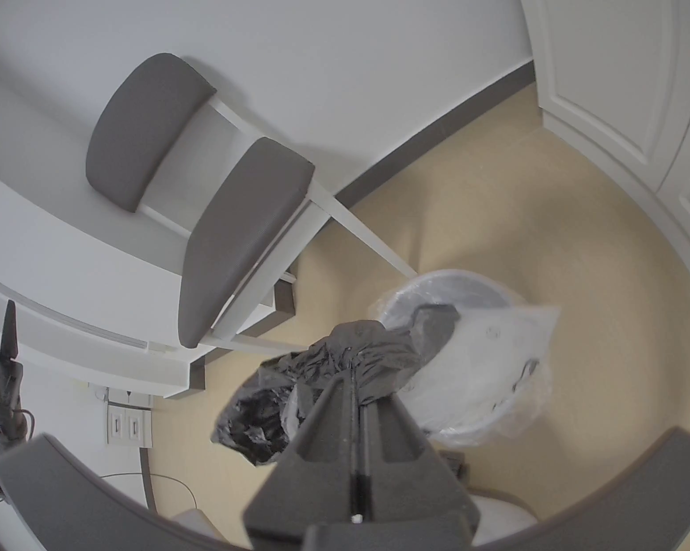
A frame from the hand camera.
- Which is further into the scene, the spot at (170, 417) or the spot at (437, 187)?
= spot at (170, 417)
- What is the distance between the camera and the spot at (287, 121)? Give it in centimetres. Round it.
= 55
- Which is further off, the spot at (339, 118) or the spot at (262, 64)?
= spot at (339, 118)
